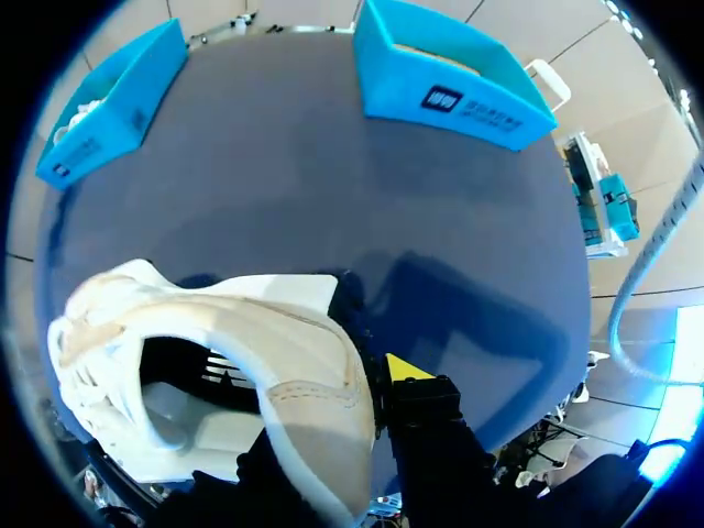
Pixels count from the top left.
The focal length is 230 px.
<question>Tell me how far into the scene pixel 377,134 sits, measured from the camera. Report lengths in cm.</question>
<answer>31.3 centimetres</answer>
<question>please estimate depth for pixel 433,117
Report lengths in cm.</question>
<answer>31.5 centimetres</answer>
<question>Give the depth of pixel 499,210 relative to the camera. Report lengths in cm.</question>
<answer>36.0 centimetres</answer>
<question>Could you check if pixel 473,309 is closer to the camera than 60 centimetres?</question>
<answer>yes</answer>
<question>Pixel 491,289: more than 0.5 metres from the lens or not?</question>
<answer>no</answer>
